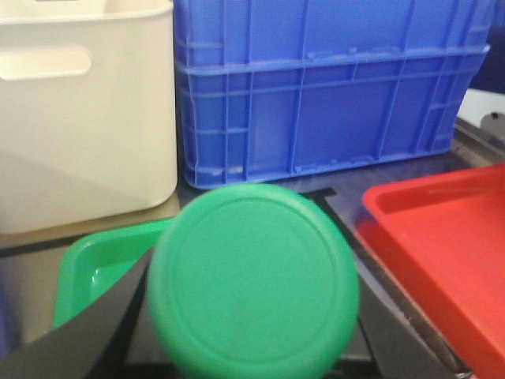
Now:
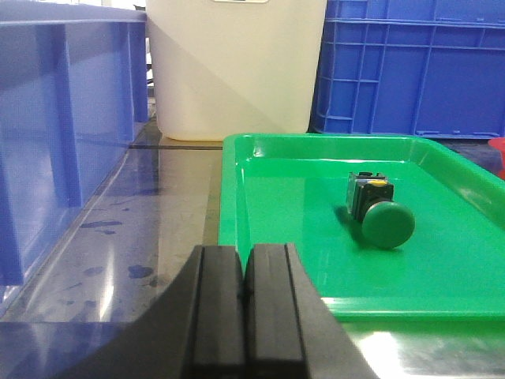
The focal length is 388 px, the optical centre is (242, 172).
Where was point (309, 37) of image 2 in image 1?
[157, 101]
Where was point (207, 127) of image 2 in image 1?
[47, 216]
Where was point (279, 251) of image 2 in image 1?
out of view
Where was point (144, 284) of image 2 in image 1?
out of view
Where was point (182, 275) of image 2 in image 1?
on the gripper
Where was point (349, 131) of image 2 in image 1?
[223, 180]
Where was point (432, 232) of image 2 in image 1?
out of view
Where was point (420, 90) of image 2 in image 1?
[294, 130]
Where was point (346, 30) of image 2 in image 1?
[203, 81]
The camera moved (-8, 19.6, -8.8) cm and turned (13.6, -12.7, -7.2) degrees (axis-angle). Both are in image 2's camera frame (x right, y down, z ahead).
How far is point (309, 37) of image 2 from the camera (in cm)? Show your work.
Match in image 1: (157, 101)
Lens distortion: small
Corrected for the turn = (157, 101) rotated by (-13.6, 12.7, 7.2) degrees = (249, 190)
Shift in y = 190 - 37 = 153 px
Pixels from centre = 190 - 172 = 18 px
Depth = (focal length * move down - pixels from centre * move ahead) / shift = (388 * 19.6 - 18 * (-8.8)) / 153 = (7604.8 - (-158.4)) / 153 = 7763.2 / 153 = 50.7 cm
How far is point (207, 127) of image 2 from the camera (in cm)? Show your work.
Match in image 1: (47, 216)
Lens distortion: small
Corrected for the turn = (47, 216) rotated by (-13.6, 12.7, 7.2) degrees = (130, 287)
Shift in y = 287 - 127 = 160 px
Pixels from centre = 287 - 172 = 115 px
Depth = (focal length * move down - pixels from centre * move ahead) / shift = (388 * 19.6 - 115 * (-8.8)) / 160 = (7604.8 - (-1012)) / 160 = 8616.8 / 160 = 53.9 cm
